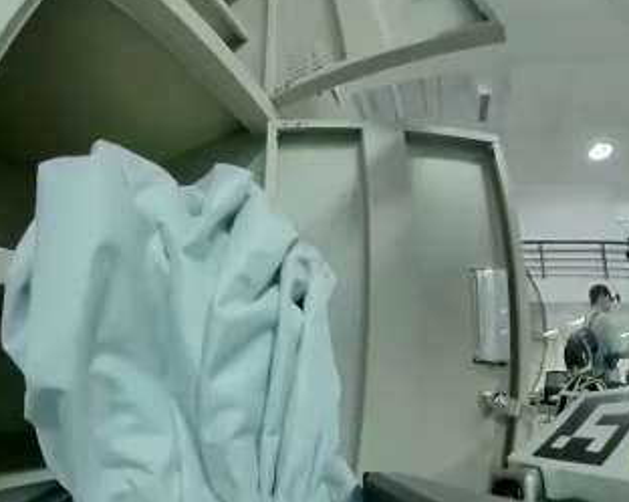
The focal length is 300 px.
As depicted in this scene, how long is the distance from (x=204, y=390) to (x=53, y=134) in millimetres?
458

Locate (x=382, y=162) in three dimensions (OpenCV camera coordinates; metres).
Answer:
(0.069, -0.090, 0.326)

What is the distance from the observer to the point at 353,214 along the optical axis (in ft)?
1.02

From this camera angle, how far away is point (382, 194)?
12.33 inches

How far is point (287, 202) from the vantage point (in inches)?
12.60

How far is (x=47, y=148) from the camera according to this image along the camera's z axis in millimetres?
339

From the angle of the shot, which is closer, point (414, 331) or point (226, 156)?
point (414, 331)

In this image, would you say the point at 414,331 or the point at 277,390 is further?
the point at 414,331

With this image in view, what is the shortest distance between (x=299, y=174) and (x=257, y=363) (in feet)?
0.95

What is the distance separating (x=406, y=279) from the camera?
11.16 inches

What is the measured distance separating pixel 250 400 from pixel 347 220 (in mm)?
262

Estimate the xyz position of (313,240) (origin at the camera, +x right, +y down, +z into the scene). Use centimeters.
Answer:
(-0.1, -1.0, 30.3)

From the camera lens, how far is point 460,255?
0.31 meters

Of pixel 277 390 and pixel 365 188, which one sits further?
pixel 365 188

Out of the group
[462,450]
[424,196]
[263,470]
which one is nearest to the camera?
[263,470]

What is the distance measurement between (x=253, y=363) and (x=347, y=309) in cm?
22.2

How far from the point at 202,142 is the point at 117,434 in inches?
15.93

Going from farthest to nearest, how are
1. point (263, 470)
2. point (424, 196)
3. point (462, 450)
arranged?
point (424, 196)
point (462, 450)
point (263, 470)

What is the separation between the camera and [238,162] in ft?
1.19

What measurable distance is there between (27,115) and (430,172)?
0.47 metres

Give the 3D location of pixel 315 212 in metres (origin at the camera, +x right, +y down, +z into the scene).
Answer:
(0.001, -0.038, 0.314)

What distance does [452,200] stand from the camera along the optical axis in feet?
1.08

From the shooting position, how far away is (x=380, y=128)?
34.2 centimetres
